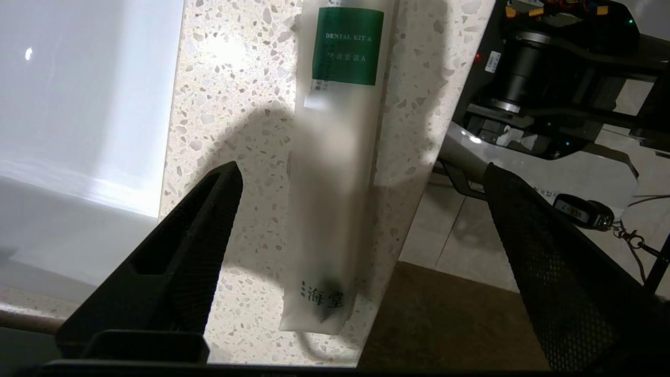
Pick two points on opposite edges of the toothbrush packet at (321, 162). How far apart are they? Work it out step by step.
Real span: about 3.9 cm
Opposite edges: (289, 158), (371, 169)
Apparent span = sqrt((371 - 289)^2 + (169 - 158)^2) = 83 px
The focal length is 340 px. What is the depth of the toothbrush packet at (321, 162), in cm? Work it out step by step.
Distance from the camera = focal length * real span / apparent span = 340 * 3.9 / 83 = 16.0 cm
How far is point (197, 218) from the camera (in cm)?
9.4
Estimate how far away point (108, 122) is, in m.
0.30
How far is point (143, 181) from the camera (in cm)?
31.3
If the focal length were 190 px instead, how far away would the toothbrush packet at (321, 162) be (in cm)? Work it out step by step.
Distance from the camera = focal length * real span / apparent span = 190 * 3.9 / 83 = 8.9 cm
